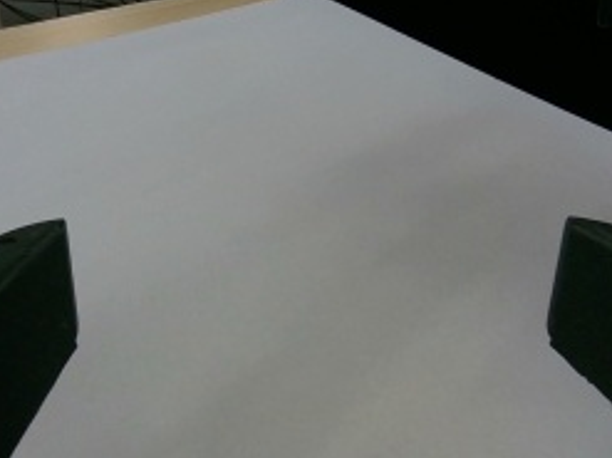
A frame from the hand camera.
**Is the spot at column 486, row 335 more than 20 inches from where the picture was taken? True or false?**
False

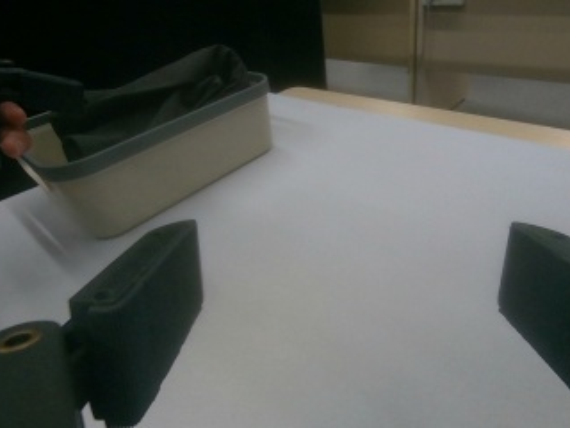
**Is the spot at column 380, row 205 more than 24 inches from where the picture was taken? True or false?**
False

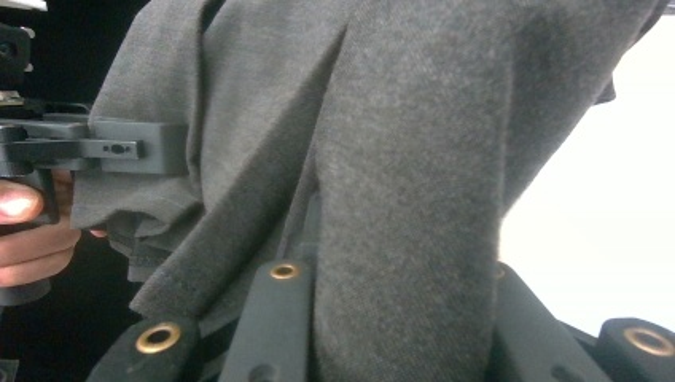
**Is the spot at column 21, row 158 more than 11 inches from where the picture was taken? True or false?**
False

